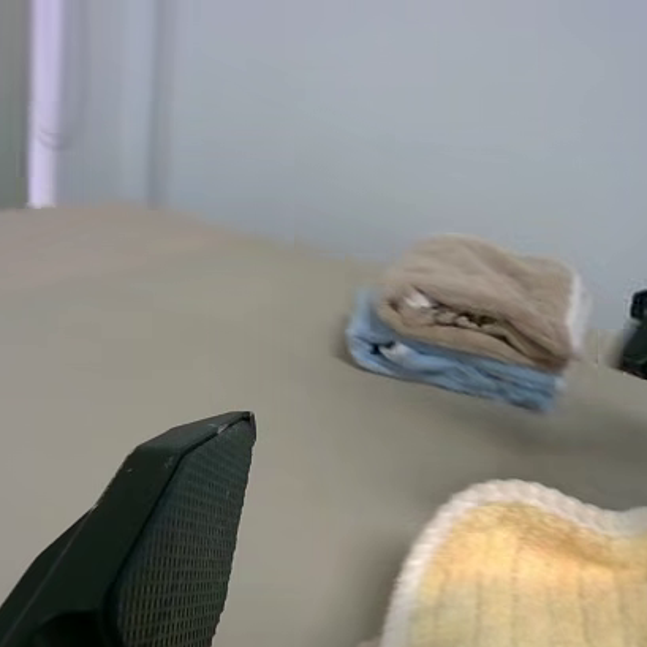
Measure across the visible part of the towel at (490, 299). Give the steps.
Actual size ≈ 15.3 cm
Endpoints: (385, 273), (586, 324)
Size in the image = √((586 - 385)² + (324 - 273)²) = 207 px
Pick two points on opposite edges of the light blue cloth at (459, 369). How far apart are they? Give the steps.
Actual size ≈ 15.7 cm
Endpoints: (350, 322), (547, 408)
Size in the image = √((547 - 350)² + (408 - 322)²) = 215 px
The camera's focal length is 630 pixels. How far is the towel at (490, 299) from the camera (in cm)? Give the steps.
Depth = focal length · actual size / size in the image = 630 · 15.3 / 207 = 46.6 cm
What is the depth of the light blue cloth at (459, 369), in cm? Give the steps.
Depth = focal length · actual size / size in the image = 630 · 15.7 / 215 = 46.0 cm
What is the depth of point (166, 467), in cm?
7.3
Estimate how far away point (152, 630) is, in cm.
6.5
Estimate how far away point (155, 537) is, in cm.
6.6
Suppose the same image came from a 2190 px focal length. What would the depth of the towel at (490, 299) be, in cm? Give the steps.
Depth = focal length · actual size / size in the image = 2190 · 15.3 / 207 = 161.9 cm
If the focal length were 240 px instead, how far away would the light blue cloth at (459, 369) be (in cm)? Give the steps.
Depth = focal length · actual size / size in the image = 240 · 15.7 / 215 = 17.5 cm
